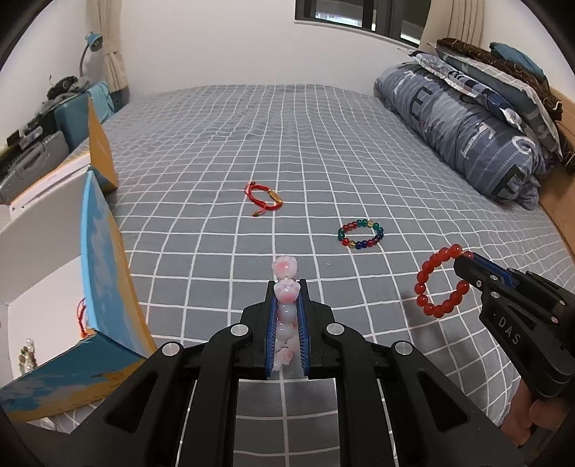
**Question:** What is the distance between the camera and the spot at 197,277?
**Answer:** Close to 24.1 cm.

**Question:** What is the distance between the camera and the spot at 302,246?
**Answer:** Close to 28.6 cm.

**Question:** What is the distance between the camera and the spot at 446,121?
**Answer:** Close to 52.4 cm.

